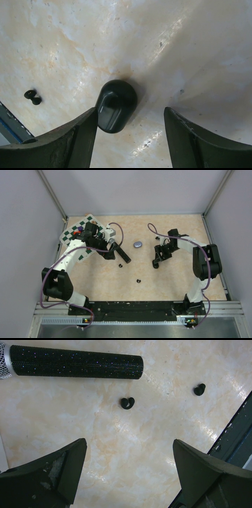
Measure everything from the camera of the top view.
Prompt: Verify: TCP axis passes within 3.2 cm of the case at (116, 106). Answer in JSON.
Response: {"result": true}

